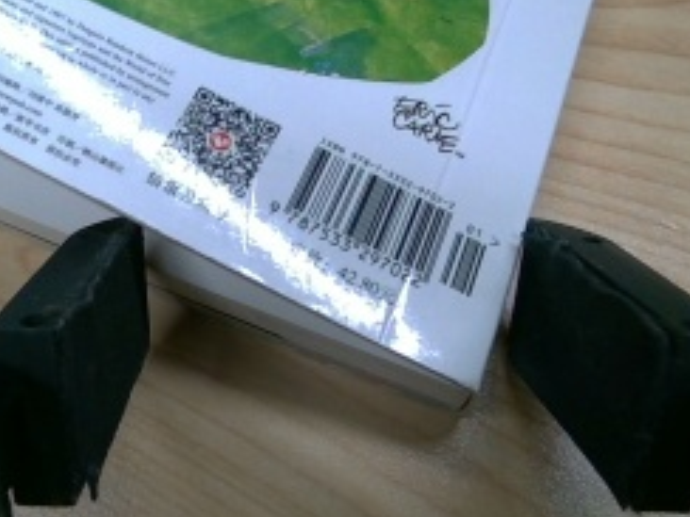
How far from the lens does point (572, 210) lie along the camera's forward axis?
0.122 m

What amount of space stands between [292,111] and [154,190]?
2.3cm

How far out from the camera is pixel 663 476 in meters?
0.069

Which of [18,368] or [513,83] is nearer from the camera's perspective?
[18,368]

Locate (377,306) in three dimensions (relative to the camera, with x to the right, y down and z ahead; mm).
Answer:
(4, 6, 81)

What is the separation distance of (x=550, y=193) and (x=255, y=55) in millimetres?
65

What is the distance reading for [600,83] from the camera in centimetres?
13.6

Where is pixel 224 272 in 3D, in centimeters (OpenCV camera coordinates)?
(-2.0, 0.2, 9.8)

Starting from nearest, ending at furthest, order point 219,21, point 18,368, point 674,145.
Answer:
point 18,368
point 219,21
point 674,145

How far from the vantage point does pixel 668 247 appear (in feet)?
0.391

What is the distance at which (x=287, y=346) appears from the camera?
107 mm

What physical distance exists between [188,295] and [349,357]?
3.1cm

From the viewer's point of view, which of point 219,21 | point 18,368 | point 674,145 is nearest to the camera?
point 18,368

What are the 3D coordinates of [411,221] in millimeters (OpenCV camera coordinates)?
(9, -5, 86)

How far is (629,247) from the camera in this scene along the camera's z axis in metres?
0.119

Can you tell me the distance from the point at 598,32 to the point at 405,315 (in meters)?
0.097

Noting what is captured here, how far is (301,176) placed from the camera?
85 millimetres

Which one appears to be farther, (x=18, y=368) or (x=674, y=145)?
(x=674, y=145)

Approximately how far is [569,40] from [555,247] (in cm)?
4.2

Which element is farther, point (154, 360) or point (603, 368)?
point (154, 360)

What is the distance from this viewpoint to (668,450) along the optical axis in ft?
0.223

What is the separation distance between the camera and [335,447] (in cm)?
10.0

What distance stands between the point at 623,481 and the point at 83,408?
60 millimetres
